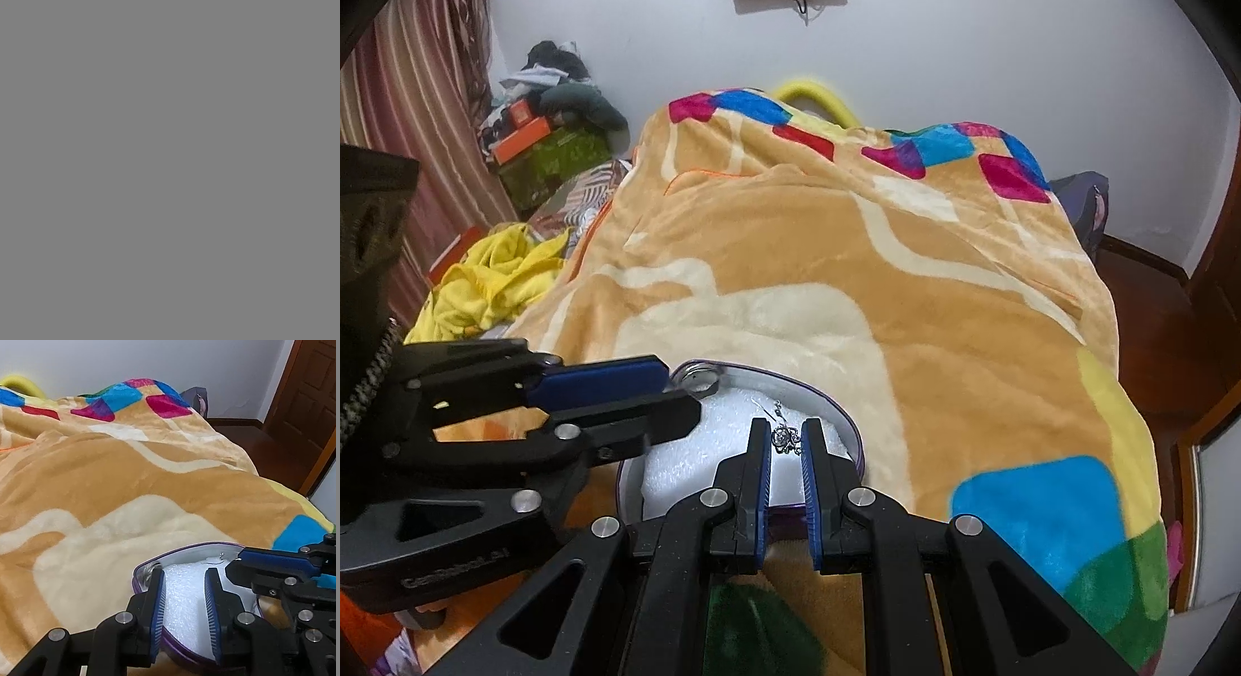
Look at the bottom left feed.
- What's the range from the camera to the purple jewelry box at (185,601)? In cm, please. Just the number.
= 14.3
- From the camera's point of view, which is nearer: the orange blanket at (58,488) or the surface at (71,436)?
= orange blanket at (58,488)
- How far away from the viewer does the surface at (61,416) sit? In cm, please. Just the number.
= 48.8
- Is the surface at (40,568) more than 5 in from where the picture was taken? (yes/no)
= yes
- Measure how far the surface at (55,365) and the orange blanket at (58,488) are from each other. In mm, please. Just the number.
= 1199
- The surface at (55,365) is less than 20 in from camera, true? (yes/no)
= no
